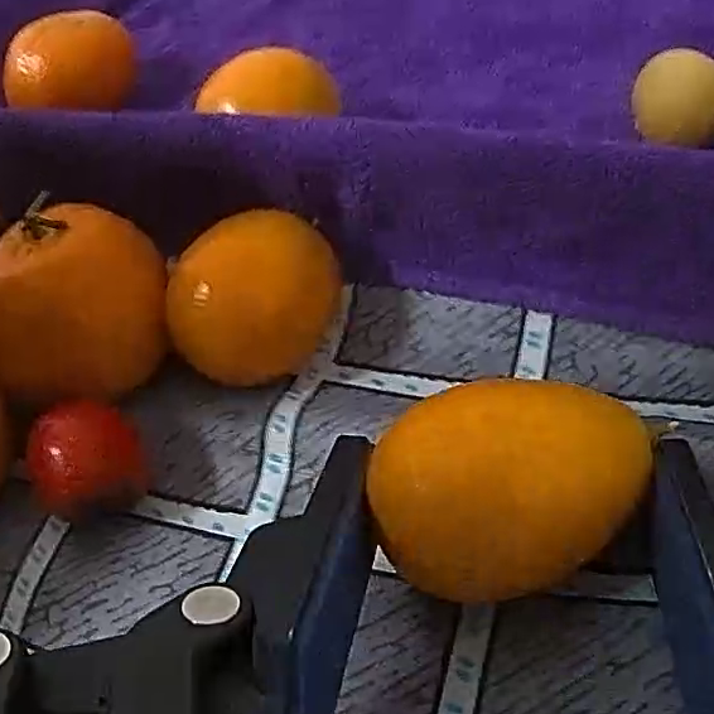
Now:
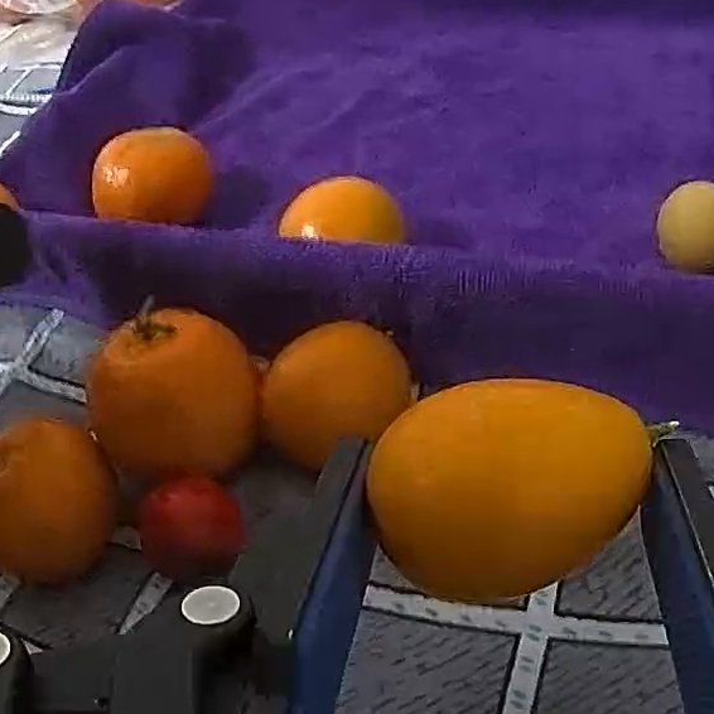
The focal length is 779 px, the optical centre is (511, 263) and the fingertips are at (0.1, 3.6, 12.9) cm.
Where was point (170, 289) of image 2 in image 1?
[71, 180]
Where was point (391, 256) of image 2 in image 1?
[318, 129]
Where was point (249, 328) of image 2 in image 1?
[154, 220]
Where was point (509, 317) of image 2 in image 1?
[455, 200]
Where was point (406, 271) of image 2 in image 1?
[334, 146]
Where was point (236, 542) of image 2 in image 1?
[140, 477]
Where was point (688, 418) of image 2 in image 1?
[669, 324]
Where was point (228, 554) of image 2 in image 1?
[132, 493]
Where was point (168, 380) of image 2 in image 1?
[61, 287]
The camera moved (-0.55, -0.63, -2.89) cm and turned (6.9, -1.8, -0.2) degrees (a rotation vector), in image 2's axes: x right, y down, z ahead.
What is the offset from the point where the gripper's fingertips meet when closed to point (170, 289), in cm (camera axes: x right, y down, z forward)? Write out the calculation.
Match in image 1: (71, 180)
Lens distortion: too large to triangulate
Depth by eye ≈ 19.6 cm
Right of the camera ≈ -9.2 cm
Down from the camera ≈ 0.7 cm
From the fingertips = (right, down, depth) - fingertips = (-9.2, 0.7, 19.6) - (0.1, 3.6, 12.9) = (-9.3, -2.9, 6.7) cm
Between the fingers? no
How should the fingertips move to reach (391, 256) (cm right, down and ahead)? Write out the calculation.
Match in image 1: (318, 129)
Lens distortion: too large to triangulate
Depth by eye ≈ 17.6 cm
Right of the camera = (x - centre x) × depth / focal length = (391 - 511) × 17.6 / 779 = -2.7 cm
Down from the camera = (y - centre y) × depth / focal length = (256 - 263) × 17.6 / 779 = -0.2 cm
From the fingertips = (right, down, depth) - fingertips = (-2.7, -0.2, 17.6) - (0.1, 3.6, 12.9) = (-2.8, -3.8, 4.7) cm
Between the fingers? no
